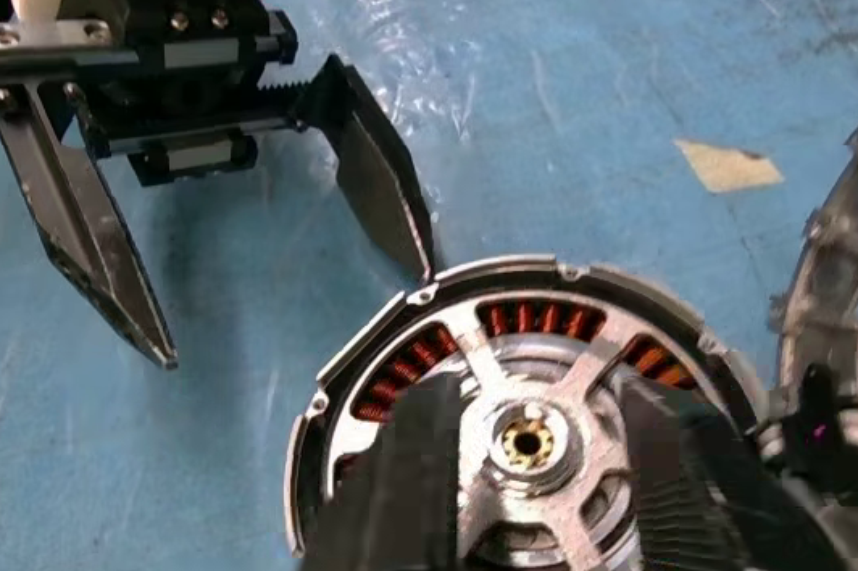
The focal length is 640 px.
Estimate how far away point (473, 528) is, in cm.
11.8
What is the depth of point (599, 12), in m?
0.259
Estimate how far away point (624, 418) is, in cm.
9.8
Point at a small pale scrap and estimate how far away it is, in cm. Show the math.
Pixel: (724, 171)
Endpoints: (690, 165), (782, 180)
Apparent size = sqrt((782 - 690)^2 + (180 - 165)^2) = 93 px
Real size ≈ 2.8 cm
Depth = focal length * real size / apparent size = 640 * 2.8 / 93 = 19.3 cm
